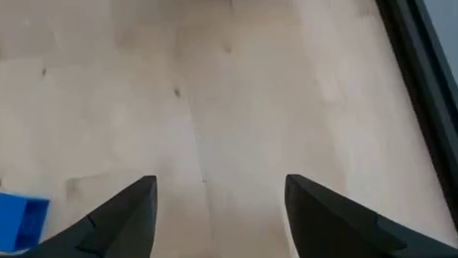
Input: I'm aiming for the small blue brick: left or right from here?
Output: Left.
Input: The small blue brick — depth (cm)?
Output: Around 18.3 centimetres.
